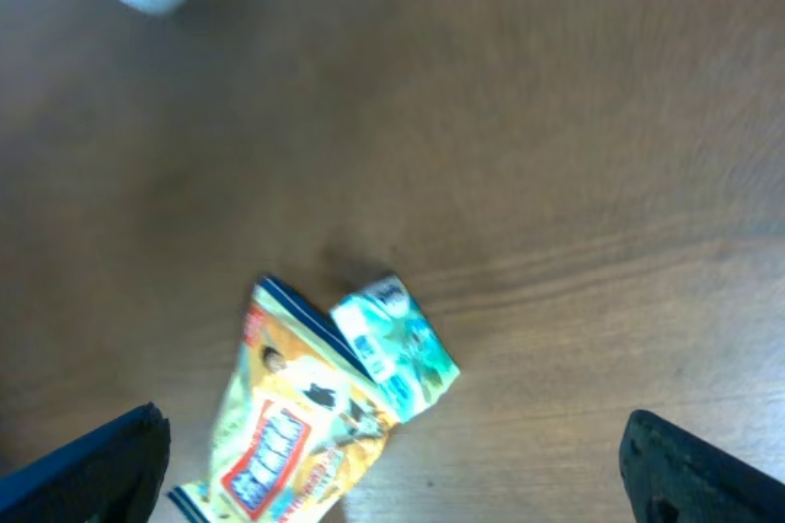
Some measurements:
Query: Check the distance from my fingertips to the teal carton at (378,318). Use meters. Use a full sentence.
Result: The separation between the fingertips and the teal carton at (378,318) measures 0.193 m.
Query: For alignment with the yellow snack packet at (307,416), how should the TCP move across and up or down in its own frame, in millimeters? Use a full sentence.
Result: The in-plane displacement from the gripper axis to the yellow snack packet at (307,416) amounts to 59 mm left and 157 mm down.
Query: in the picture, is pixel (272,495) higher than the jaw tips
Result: No.
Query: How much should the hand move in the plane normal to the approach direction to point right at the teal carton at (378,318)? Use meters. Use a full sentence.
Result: The sideways and vertical offset from the gripper's axis to the teal carton at (378,318) is 0.010 m left and 0.081 m down.
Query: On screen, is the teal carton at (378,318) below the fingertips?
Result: No.
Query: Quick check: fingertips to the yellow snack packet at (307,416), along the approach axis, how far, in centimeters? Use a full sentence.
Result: The forward distance from the fingertips along the gripper's axis to the yellow snack packet at (307,416) is 17.4 cm.
